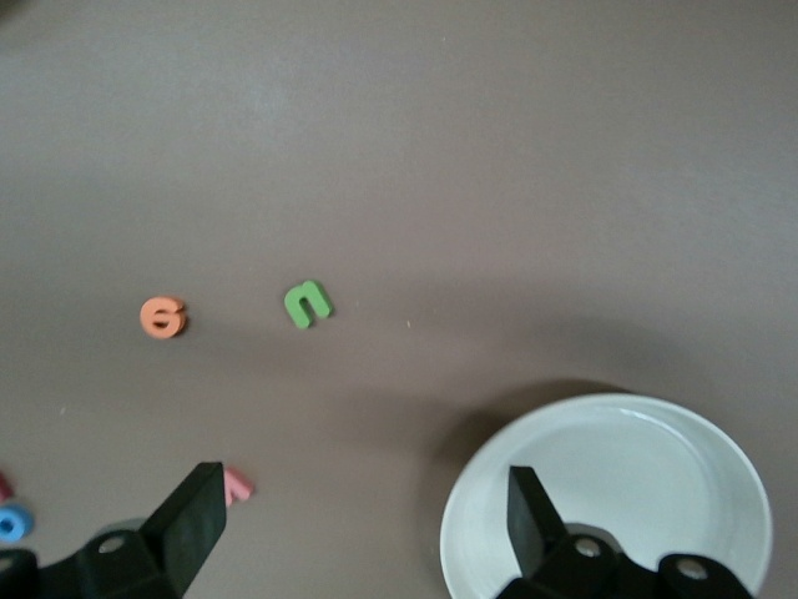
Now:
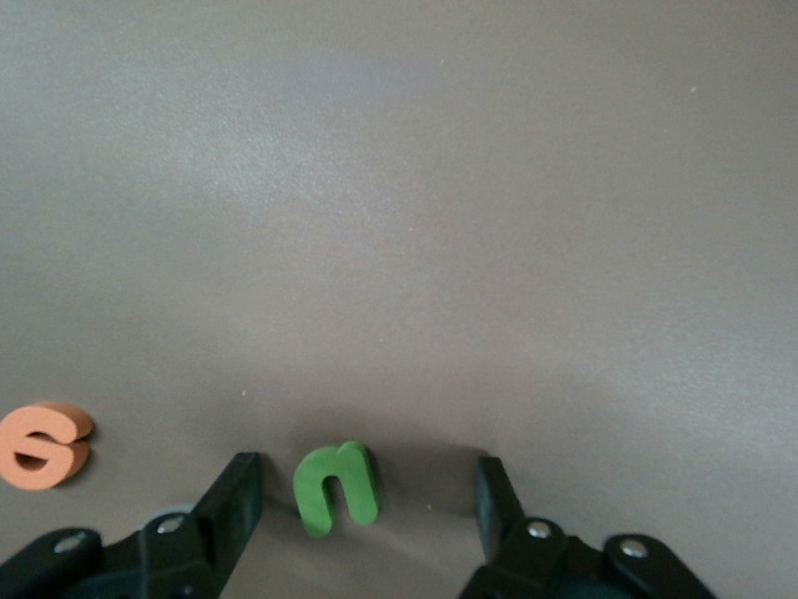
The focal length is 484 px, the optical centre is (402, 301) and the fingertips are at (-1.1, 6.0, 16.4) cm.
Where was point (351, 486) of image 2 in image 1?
[313, 301]
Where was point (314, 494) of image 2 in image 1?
[296, 308]
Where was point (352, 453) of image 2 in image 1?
[311, 286]
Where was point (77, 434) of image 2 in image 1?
[178, 308]
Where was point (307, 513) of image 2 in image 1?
[295, 317]
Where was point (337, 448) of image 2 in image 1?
[302, 284]
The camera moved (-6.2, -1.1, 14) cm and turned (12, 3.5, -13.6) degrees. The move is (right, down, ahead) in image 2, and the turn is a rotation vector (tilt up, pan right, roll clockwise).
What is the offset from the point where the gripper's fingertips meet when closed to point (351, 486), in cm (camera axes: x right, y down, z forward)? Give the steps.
In image 1: (313, 301)
Lens distortion: small
Corrected for the turn = (313, 301) rotated by (-12, -3.5, 13.6) degrees = (271, 378)
Disparity in y = 378 - 486 = -108 px
Pixels from centre = 378 - 301 = 77 px
Depth = (focal length · move down - pixels from centre · move ahead) / disparity = (484 · (-1.1) - 77 · 14) / (-108) = (-532.4 - 1078) / (-108) = -1610.4 / (-108) = 14.9 cm
Right of the camera = (x - centre x) · depth / focal length = (351 - 402) · 14.9 / 484 = -1.6 cm
Down from the camera = (y - centre y) · depth / focal length = (486 - 301) · 14.9 / 484 = 5.7 cm
Offset = (right, down, depth) - fingertips = (-1.6, 5.7, 14.9) - (-1.1, 6.0, 16.4) = (-0.5, -0.3, -1.5) cm
Between the fingers? yes
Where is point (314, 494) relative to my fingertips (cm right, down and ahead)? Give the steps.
In image 1: (296, 308)
Lens distortion: small
Corrected for the turn = (296, 308) rotated by (-12, -3.5, 13.6) degrees = (251, 381)
Disparity in y = 381 - 494 = -113 px
Pixels from centre = 381 - 301 = 80 px
Depth = (focal length · move down - pixels from centre · move ahead) / disparity = (484 · (-1.1) - 80 · 14) / (-113) = (-532.4 - 1120) / (-113) = -1652.4 / (-113) = 14.6 cm
Right of the camera = (x - centre x) · depth / focal length = (314 - 402) · 14.6 / 484 = -2.7 cm
Down from the camera = (y - centre y) · depth / focal length = (494 - 301) · 14.6 / 484 = 5.8 cm
Offset = (right, down, depth) - fingertips = (-2.7, 5.8, 14.6) - (-1.1, 6.0, 16.4) = (-1.6, -0.2, -1.8) cm
Between the fingers? yes
